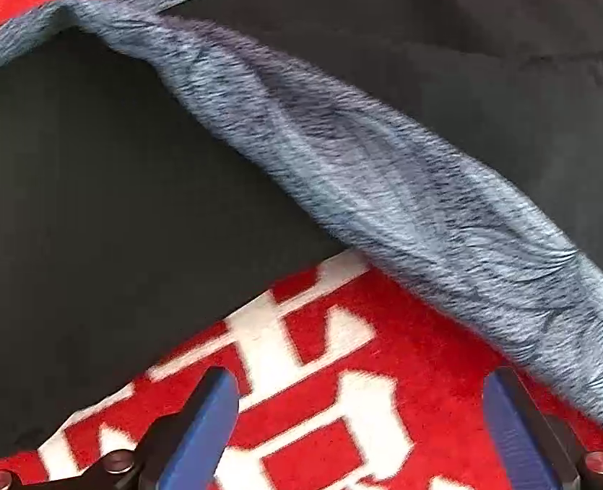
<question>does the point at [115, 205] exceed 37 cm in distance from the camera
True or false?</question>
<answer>false</answer>
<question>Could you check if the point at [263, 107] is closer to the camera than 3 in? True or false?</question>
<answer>false</answer>
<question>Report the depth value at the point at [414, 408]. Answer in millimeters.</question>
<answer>Its depth is about 166 mm.</answer>
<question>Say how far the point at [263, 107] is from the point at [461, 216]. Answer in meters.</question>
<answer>Looks like 0.078 m.</answer>
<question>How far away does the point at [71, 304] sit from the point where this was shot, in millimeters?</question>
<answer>154 mm.</answer>
